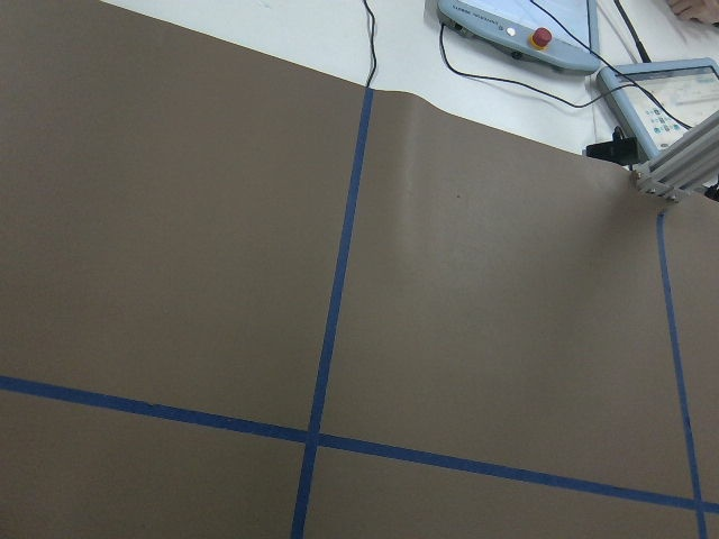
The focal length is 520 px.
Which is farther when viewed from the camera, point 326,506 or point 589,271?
point 589,271

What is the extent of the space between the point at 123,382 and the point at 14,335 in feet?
0.295

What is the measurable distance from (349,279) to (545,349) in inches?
8.53

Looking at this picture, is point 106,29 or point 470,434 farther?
point 106,29

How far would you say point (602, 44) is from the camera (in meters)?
0.959

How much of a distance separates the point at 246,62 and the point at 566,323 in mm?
449

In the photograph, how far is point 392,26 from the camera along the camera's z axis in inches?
32.20

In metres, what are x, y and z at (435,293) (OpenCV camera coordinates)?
(0.076, 0.021, 0.527)

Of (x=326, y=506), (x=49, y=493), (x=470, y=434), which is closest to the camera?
(x=49, y=493)

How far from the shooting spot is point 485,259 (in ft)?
1.843

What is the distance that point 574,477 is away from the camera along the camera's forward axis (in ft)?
1.617

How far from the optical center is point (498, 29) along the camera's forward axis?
32.89 inches

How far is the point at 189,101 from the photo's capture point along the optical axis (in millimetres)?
532

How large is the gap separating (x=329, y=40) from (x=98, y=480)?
0.641 meters

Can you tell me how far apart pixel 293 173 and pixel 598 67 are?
2.073ft

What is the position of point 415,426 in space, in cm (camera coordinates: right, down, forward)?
(4.9, 13.8, 46.8)

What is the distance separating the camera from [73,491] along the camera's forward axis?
1.231ft

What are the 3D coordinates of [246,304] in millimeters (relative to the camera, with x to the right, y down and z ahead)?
(-101, 29, 466)

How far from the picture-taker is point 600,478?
50.0cm

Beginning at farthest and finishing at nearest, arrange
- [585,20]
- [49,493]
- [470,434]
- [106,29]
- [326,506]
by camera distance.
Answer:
[585,20] > [106,29] > [470,434] > [326,506] > [49,493]

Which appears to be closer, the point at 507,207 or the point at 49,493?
the point at 49,493

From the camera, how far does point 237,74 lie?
1.844 feet

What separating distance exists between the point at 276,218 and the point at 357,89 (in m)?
0.201
